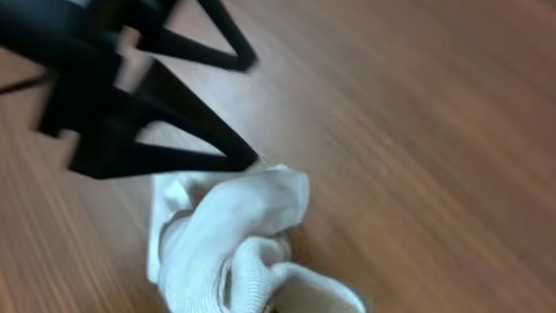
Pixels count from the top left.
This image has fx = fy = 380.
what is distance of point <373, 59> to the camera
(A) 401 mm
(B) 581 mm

(A)

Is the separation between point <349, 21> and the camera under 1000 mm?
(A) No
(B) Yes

(B)

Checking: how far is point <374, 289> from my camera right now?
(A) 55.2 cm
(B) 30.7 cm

(B)

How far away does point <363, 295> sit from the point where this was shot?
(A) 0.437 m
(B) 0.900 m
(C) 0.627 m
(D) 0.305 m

(D)

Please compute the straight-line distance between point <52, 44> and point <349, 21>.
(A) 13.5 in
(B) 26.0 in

(A)

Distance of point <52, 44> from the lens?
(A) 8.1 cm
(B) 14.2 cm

(B)

